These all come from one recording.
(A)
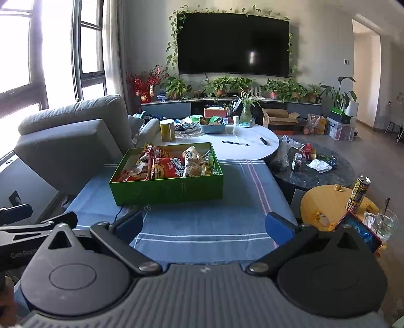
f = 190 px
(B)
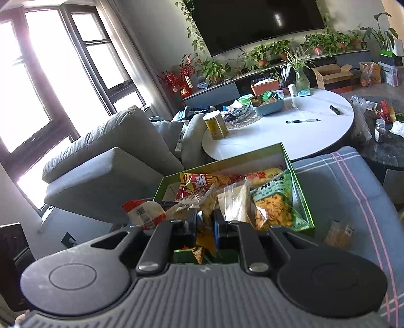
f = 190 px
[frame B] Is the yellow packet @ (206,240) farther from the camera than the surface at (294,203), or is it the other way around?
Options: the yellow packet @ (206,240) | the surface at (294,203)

the surface at (294,203)

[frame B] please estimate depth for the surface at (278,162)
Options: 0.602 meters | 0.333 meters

0.333 meters

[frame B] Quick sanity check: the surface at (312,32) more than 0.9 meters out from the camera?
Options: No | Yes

Yes

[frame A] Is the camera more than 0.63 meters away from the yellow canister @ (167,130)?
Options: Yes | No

Yes

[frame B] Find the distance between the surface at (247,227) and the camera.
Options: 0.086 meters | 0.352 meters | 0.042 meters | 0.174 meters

0.086 meters

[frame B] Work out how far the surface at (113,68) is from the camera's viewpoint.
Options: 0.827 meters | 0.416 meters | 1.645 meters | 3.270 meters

1.645 meters

